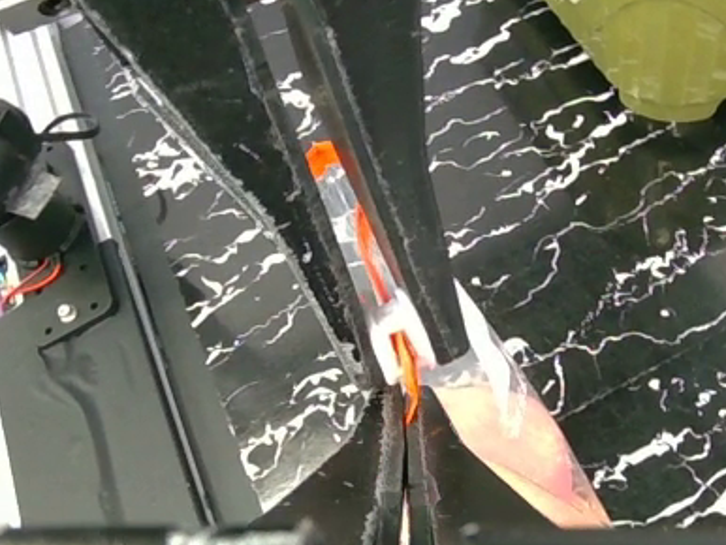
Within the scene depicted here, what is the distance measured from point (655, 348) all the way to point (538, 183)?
14.8 cm

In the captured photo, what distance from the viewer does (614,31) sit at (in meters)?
0.47

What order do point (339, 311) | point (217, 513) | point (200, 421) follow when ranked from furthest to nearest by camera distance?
point (200, 421) > point (217, 513) > point (339, 311)

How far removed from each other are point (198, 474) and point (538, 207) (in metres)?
0.30

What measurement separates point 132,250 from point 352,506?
55.3 centimetres

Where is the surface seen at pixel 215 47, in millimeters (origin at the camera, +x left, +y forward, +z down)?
(18, 94, -28)

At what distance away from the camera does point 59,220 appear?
59.2 cm

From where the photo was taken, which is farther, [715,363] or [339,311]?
[715,363]

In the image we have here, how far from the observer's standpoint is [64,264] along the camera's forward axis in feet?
1.99

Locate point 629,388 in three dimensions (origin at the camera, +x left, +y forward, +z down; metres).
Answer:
(-0.165, 0.443, 0.072)

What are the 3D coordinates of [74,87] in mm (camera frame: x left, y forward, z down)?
(271, 719, -174)

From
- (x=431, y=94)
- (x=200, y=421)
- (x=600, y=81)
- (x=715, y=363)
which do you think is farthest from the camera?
(x=431, y=94)

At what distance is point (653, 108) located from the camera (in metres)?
0.51

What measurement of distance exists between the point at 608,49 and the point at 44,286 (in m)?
0.46

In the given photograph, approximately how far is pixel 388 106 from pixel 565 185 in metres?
0.44

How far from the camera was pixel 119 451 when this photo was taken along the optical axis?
51.9 centimetres

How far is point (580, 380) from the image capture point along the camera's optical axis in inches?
17.85

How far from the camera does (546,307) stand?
48.3 cm

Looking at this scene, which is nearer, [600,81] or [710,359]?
[710,359]

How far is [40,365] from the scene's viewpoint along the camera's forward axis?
22.44 inches

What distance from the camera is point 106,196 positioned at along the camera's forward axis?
641mm

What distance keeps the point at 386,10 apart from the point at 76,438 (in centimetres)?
50.4
